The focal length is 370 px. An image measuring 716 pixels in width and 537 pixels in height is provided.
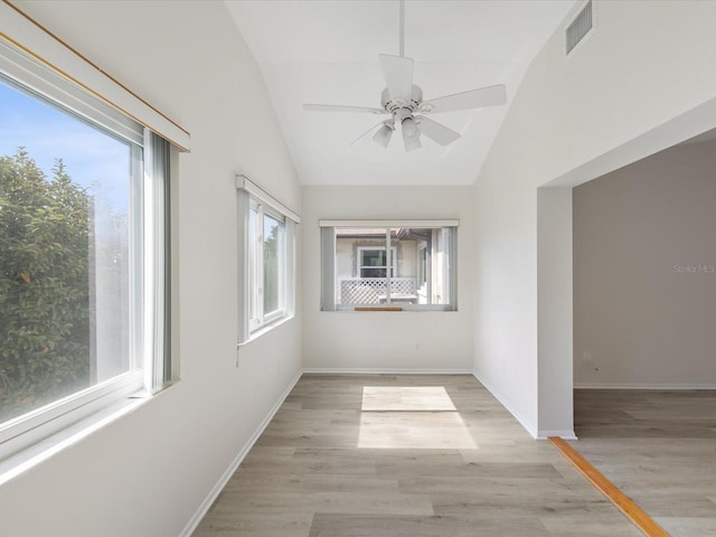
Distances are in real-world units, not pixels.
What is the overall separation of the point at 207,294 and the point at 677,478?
3.13 m

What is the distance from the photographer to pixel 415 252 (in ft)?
16.4

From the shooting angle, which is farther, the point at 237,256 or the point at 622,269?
the point at 622,269

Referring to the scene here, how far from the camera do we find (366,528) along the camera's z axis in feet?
6.26

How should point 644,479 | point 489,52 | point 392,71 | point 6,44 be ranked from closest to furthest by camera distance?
point 6,44, point 392,71, point 644,479, point 489,52

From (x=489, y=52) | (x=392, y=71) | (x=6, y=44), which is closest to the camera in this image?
(x=6, y=44)

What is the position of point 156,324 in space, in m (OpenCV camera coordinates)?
(-0.92, 0.26, 1.66)

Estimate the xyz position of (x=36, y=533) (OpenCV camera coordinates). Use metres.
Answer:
(-0.90, 0.74, 1.02)

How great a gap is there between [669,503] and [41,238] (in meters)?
3.25

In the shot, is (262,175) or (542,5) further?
(262,175)

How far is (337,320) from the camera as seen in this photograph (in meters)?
4.79

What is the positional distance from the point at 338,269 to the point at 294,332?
1.11m

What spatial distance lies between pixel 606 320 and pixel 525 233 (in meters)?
1.80

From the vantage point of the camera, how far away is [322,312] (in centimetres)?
479

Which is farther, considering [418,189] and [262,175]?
[418,189]

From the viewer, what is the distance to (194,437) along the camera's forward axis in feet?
6.28

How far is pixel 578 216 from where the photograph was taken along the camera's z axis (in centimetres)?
402

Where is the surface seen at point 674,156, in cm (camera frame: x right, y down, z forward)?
(344, -123, 400)

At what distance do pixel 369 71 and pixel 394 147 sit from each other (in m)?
1.13

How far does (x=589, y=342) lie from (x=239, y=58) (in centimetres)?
433

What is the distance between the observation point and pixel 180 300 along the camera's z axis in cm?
178

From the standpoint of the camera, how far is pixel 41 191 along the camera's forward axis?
114cm

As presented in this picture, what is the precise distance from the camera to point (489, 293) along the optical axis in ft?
13.4
